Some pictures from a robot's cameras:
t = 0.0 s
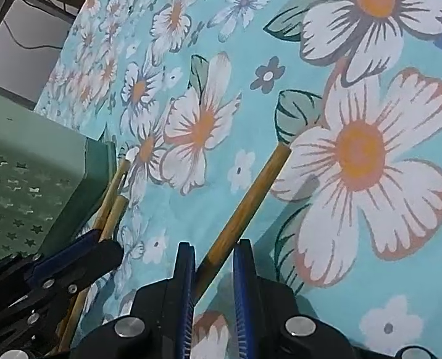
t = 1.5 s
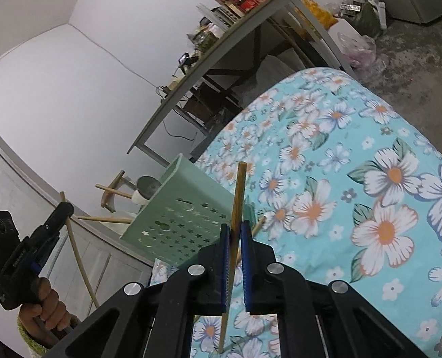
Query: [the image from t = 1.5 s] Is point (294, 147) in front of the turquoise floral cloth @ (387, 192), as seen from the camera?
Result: no
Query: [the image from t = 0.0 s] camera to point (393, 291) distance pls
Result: Point (393, 291) sits 3.6 inches from the camera.
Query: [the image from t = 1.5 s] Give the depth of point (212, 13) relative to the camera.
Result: Measured from the camera, point (212, 13) is 38.1 inches away.
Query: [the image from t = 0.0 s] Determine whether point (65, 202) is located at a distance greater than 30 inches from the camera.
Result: no
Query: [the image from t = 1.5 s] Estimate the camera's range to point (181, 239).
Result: The z-distance from the camera to point (181, 239) is 12.4 inches.
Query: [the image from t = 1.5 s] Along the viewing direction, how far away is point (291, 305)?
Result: Point (291, 305) lies at roughly 2.2 inches from the camera.
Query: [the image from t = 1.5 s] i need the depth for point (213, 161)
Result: The camera depth at point (213, 161) is 22.4 inches.
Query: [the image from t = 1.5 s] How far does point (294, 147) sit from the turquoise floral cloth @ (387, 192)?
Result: Straight-line distance, the turquoise floral cloth @ (387, 192) to point (294, 147): 7.2 inches.
